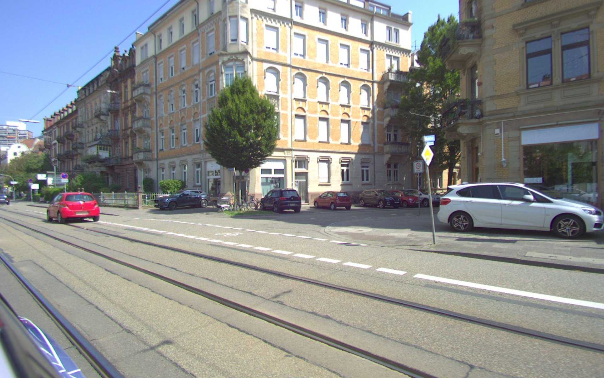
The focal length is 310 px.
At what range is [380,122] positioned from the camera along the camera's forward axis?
111 ft

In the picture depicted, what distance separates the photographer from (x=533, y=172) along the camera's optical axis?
43.2 ft

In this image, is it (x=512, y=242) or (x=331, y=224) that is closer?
(x=512, y=242)

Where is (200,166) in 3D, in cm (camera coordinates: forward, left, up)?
(3513, 1086, 236)

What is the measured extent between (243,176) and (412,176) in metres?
20.9

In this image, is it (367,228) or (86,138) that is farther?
(86,138)

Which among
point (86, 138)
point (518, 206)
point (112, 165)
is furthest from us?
point (86, 138)

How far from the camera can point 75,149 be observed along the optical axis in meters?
54.0

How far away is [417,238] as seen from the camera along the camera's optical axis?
9.19m

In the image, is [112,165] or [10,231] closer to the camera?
[10,231]

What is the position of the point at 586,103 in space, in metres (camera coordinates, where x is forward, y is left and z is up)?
(11.88, -10.95, 3.11)

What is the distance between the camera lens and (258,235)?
10580mm

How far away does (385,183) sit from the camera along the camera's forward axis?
33903mm

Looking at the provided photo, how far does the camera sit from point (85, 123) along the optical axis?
5394 cm

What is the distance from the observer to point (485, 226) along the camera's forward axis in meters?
9.81

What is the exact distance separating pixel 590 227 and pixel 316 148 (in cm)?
2311

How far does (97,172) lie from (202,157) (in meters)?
24.1

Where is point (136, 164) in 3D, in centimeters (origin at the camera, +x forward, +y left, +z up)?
(3830, 1960, 276)

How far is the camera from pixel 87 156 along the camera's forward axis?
45.2 metres

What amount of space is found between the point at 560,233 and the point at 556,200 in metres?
0.89

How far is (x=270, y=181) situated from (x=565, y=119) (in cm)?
2082

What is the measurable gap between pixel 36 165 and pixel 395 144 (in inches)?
2617

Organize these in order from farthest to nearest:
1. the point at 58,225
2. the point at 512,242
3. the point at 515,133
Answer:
the point at 58,225
the point at 515,133
the point at 512,242
